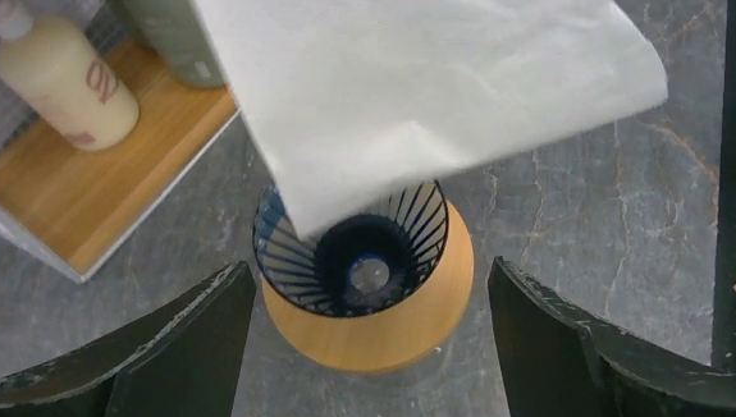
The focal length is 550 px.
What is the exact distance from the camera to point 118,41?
64.6 cm

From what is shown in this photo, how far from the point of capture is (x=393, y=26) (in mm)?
133

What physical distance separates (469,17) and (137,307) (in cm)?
43.7

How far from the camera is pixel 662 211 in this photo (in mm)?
449

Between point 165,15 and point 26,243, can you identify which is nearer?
point 26,243

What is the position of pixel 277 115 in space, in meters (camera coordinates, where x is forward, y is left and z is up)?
(0.143, 0.023, 0.024)

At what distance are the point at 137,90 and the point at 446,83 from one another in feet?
1.752

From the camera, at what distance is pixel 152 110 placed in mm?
575

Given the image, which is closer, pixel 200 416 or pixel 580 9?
pixel 200 416

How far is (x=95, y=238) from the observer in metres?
0.511

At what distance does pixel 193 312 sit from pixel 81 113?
0.481m

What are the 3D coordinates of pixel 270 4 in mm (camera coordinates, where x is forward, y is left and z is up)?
(128, 23, 48)

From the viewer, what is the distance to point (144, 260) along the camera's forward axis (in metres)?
0.506

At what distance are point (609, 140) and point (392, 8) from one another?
413 millimetres

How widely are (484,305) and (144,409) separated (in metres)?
0.379

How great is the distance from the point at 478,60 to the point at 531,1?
0.79 inches

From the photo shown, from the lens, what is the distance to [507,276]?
0.131 meters

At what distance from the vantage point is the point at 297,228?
0.549ft

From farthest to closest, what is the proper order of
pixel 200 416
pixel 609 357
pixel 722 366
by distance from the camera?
pixel 722 366, pixel 200 416, pixel 609 357

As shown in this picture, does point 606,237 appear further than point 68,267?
No

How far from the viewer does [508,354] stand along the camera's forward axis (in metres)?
0.131

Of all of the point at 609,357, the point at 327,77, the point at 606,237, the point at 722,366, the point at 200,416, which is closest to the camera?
the point at 609,357

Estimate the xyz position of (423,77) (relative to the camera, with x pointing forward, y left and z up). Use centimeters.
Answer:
(13.9, -1.4, 3.3)
